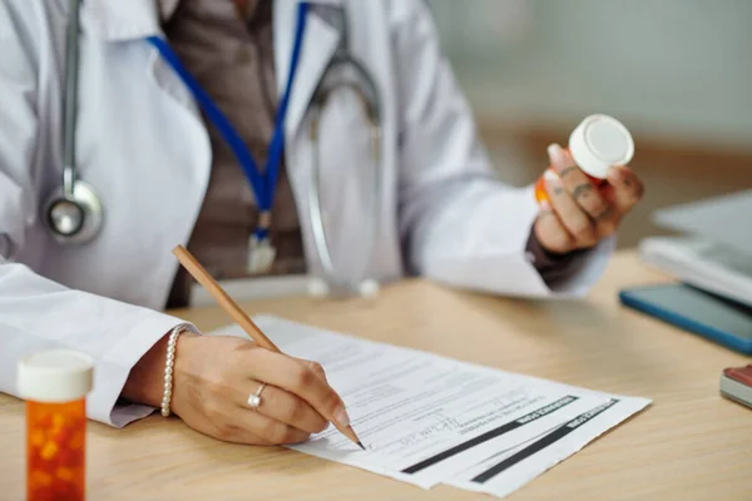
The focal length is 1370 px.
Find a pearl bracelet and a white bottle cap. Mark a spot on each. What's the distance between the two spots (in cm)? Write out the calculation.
Pearl bracelet: at (171, 366), depth ~ 85.7 cm
White bottle cap: at (55, 376), depth ~ 69.2 cm
Offset in the image plane ~ 3.5 cm
Depth offset = 85.7 - 69.2 = 16.5 cm
Distance = sqrt(offset in the image plane**2 + depth offset**2) = sqrt(3.5**2 + 16.5**2) = 16.9 cm
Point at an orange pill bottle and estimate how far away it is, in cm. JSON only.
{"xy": [594, 150], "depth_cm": 95.0}
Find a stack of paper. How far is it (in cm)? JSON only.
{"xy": [444, 415], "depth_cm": 87.0}
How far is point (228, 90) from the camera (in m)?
1.16
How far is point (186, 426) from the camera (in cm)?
85.3
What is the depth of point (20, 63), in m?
1.03
